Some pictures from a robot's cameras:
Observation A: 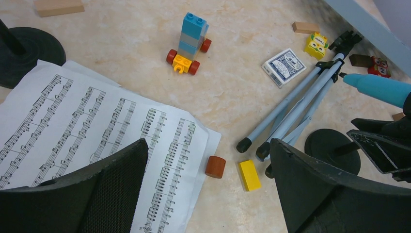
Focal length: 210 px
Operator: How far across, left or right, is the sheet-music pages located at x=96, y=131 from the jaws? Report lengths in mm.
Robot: 173 millimeters to the left
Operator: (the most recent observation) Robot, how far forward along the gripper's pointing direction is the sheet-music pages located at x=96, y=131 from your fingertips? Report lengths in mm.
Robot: 108 millimeters
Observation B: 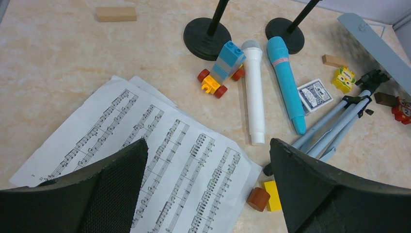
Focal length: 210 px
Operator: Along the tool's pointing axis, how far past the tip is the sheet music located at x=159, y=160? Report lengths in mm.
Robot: 83 millimeters
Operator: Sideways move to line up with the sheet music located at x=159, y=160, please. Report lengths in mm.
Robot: 80 millimeters to the left
